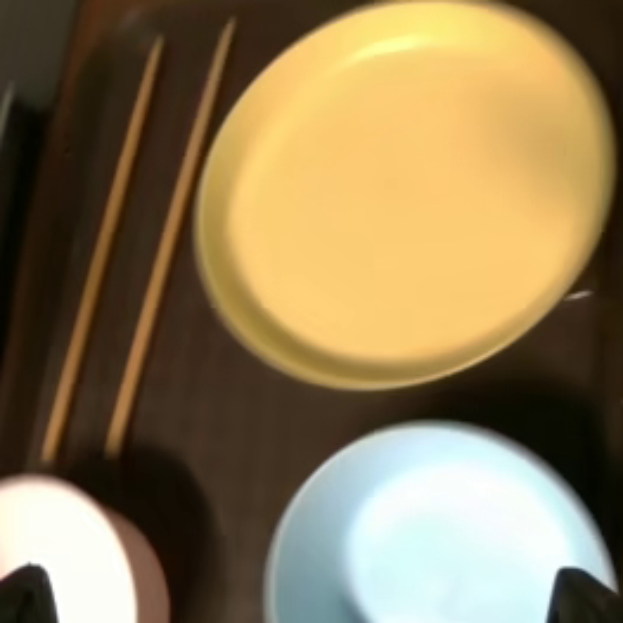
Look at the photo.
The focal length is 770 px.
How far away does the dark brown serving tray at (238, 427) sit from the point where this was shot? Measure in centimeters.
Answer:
35.8 centimeters.
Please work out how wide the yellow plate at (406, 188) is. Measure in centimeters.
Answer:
18.7 centimeters.
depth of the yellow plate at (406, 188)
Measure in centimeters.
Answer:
35.1 centimeters.
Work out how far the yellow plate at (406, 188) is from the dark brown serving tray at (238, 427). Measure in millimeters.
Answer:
134 millimeters.
